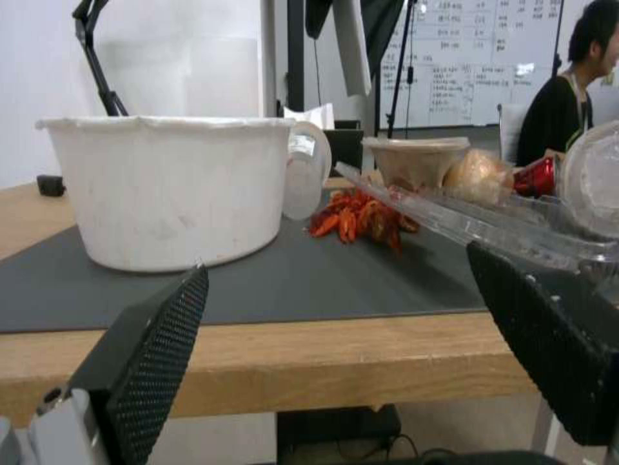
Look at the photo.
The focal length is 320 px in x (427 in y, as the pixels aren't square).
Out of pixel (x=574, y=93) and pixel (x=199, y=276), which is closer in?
pixel (x=199, y=276)
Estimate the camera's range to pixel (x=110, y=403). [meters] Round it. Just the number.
0.07
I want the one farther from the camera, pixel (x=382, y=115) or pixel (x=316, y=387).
pixel (x=382, y=115)
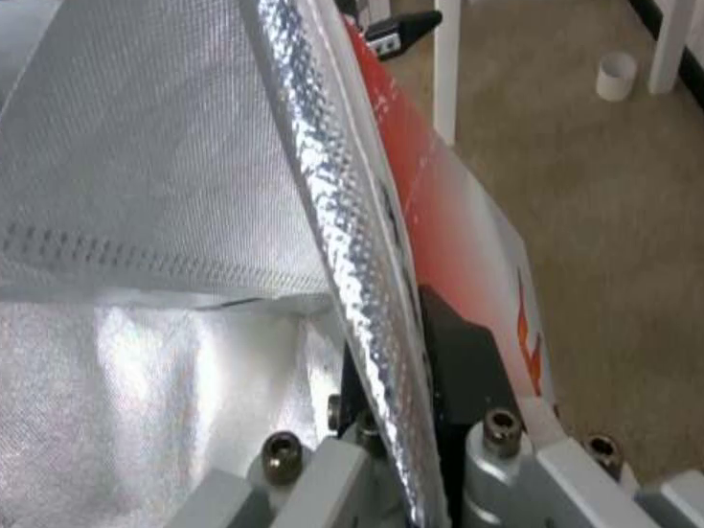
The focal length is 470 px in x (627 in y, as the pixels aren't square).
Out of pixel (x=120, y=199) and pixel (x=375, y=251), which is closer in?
pixel (x=375, y=251)
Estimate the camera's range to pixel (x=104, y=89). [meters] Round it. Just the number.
0.14
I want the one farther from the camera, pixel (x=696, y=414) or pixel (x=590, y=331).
pixel (x=590, y=331)
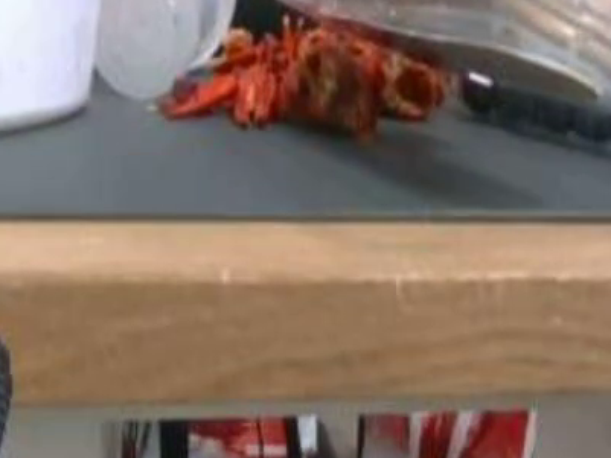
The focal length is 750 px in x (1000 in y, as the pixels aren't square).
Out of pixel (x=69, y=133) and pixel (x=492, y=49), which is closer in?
pixel (x=492, y=49)
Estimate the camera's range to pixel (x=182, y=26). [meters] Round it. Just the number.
0.36
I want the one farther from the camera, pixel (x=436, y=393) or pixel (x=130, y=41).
pixel (x=130, y=41)
